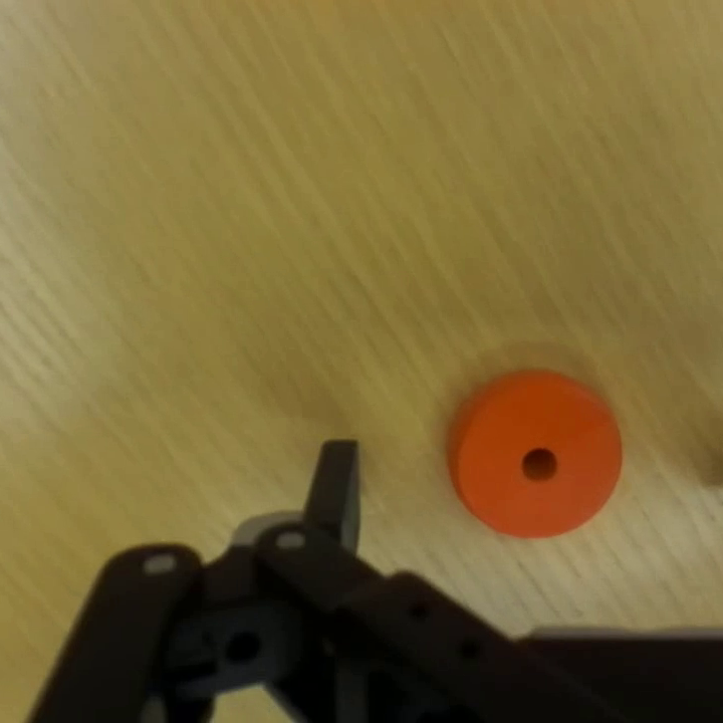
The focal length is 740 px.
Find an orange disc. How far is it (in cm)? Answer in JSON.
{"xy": [532, 430], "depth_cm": 15.5}
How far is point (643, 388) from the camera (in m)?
0.16
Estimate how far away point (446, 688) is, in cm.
7.9
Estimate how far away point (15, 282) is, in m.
0.15
